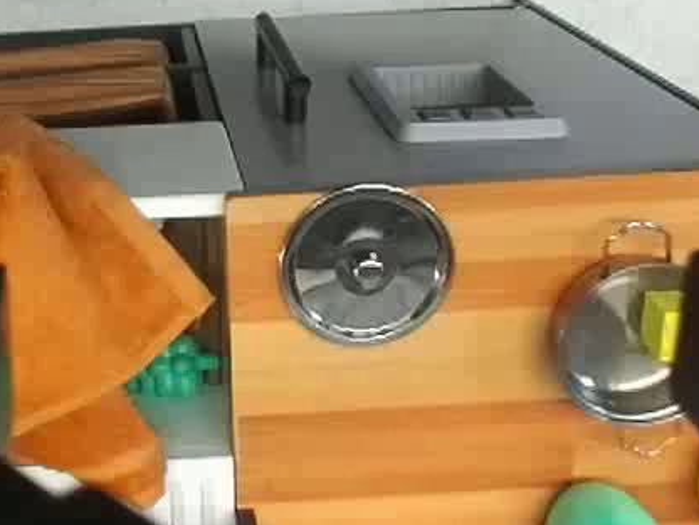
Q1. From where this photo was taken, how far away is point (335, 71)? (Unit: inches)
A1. 42.6

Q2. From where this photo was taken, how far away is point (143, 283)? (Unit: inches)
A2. 27.3

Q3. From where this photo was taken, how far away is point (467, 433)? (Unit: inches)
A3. 31.7

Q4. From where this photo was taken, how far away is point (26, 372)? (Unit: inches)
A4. 26.1

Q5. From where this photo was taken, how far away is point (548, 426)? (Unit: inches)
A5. 32.0

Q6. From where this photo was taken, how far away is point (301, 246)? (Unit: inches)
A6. 28.8

